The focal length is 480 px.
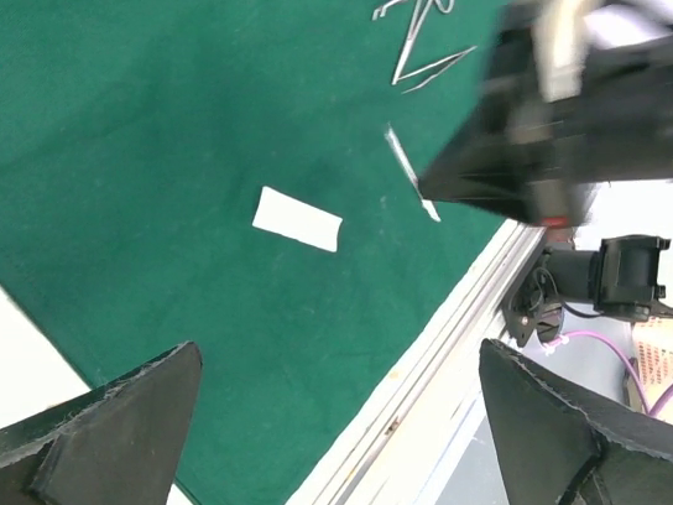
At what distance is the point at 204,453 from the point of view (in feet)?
0.88

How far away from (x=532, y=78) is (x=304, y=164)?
0.538 feet

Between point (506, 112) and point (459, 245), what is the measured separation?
0.850 ft

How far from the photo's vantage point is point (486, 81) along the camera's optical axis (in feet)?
0.61

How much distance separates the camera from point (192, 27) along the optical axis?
0.26 metres

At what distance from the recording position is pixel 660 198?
2.349ft

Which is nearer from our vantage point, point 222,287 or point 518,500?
point 518,500

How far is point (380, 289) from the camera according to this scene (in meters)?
0.37

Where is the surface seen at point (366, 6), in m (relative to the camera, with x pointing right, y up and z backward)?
(0.022, 0.176, -0.349)

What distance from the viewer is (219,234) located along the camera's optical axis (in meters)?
0.27

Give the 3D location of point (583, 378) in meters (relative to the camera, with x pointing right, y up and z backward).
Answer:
(0.373, -0.190, -0.698)

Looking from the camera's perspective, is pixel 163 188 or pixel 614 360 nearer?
pixel 163 188

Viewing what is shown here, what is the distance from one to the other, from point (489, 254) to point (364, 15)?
26.0cm

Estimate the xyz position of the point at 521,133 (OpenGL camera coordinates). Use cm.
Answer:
(7.1, 4.6, -18.2)

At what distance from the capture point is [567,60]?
0.568 ft

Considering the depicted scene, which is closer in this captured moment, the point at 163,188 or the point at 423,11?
the point at 163,188

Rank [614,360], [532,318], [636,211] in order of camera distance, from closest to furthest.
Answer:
[532,318] → [636,211] → [614,360]

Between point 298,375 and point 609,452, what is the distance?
0.843 feet

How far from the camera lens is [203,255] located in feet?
0.87

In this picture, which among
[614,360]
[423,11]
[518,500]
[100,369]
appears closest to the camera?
[518,500]

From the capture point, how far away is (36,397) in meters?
0.21

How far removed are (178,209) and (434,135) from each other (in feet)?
0.79

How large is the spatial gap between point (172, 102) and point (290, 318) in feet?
0.46
